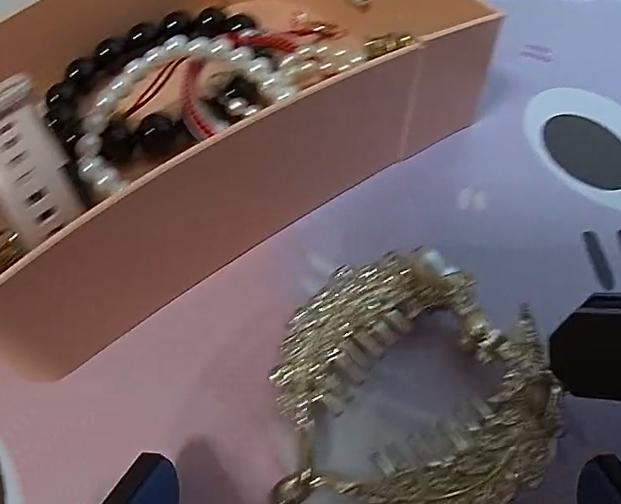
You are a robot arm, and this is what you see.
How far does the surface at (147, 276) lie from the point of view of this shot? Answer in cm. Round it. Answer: 13 centimeters.
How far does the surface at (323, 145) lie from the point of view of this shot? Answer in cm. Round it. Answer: 14 centimeters.
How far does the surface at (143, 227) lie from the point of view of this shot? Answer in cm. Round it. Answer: 12 centimeters.
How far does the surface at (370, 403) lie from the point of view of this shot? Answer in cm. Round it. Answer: 13 centimeters.
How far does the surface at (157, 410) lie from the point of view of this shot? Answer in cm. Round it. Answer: 13 centimeters.
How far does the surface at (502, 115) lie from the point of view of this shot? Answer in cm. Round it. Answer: 19 centimeters.
